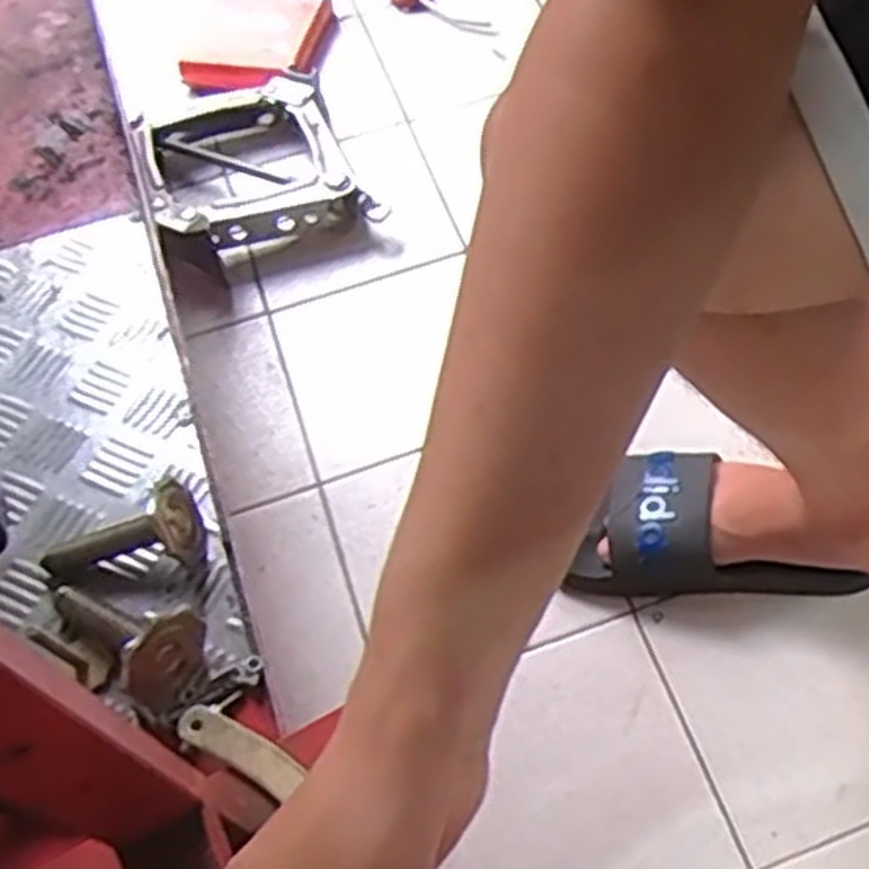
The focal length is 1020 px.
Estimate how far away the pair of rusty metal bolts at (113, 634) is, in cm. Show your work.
Opposite edges: (161, 480), (159, 725)
True size ≈ 13.9 cm
Size in pixels = sqrt((161 - 159)^2 + (725 - 480)^2) = 245 px
Distance from the camera = focal length * true size / size in pixels = 1020 * 13.9 / 245 = 57.9 cm
